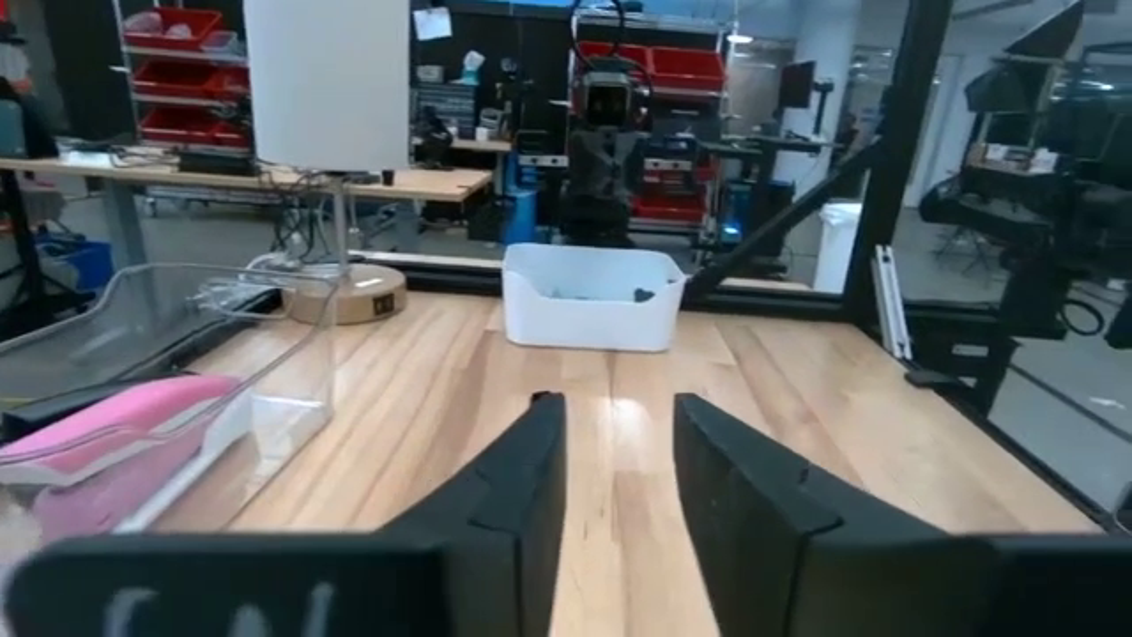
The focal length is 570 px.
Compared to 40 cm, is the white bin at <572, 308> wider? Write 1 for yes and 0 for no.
0
